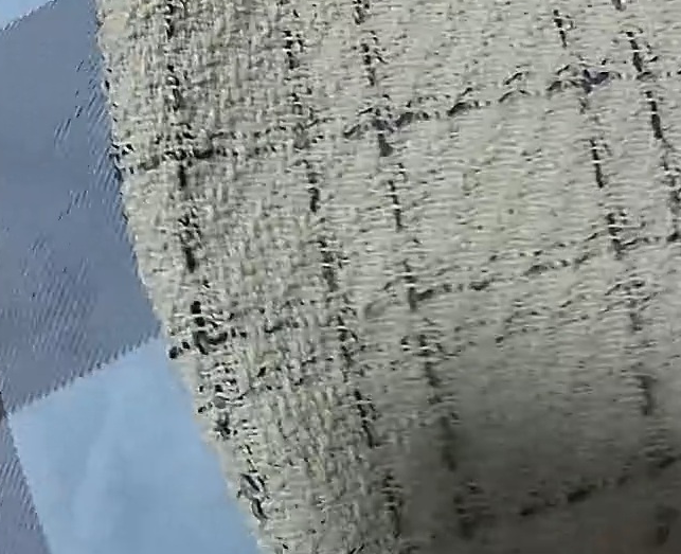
- what is distance of the point at (13,339) to the camera
[a] 155 millimeters [b] 108 millimeters
- b
- What's the straight distance from the point at (298,83) over to the point at (342,470)?
[a] 60 millimeters [b] 14 millimeters [c] 29 millimeters
- a
- please estimate depth for the point at (298,83)
[a] 502 millimeters [b] 295 millimeters [c] 173 millimeters [d] 102 millimeters
- d
